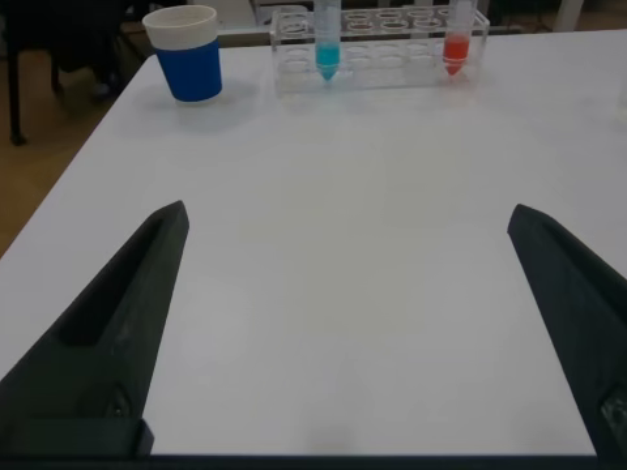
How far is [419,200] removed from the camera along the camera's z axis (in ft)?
1.136

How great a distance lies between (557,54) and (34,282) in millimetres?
647

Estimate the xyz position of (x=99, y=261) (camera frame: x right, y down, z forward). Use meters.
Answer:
(-0.159, 0.020, 0.313)

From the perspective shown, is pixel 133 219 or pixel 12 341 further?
pixel 133 219

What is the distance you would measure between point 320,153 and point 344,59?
173 mm

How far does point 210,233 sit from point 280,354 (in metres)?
0.122

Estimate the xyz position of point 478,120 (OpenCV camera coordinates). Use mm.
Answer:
(173, -119, 438)

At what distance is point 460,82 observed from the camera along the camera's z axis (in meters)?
0.502

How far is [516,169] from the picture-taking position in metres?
0.373

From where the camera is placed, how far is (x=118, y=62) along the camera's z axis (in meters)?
2.202

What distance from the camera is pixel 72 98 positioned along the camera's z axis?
86.78 inches

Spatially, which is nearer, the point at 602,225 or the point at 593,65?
the point at 602,225

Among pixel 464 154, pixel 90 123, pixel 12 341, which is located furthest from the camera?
pixel 90 123

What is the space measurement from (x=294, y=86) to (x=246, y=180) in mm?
190

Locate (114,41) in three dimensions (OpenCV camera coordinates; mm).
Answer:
(-1009, -984, 2128)

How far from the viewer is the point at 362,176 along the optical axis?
0.374m

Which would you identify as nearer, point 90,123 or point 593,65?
point 593,65

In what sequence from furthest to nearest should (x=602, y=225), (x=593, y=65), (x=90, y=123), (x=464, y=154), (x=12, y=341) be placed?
1. (x=90, y=123)
2. (x=593, y=65)
3. (x=464, y=154)
4. (x=602, y=225)
5. (x=12, y=341)

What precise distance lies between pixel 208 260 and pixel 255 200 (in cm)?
7.3

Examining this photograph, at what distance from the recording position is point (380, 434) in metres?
0.215

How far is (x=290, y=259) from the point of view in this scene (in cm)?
30.5

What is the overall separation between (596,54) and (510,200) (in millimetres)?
369

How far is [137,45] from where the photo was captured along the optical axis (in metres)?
2.739
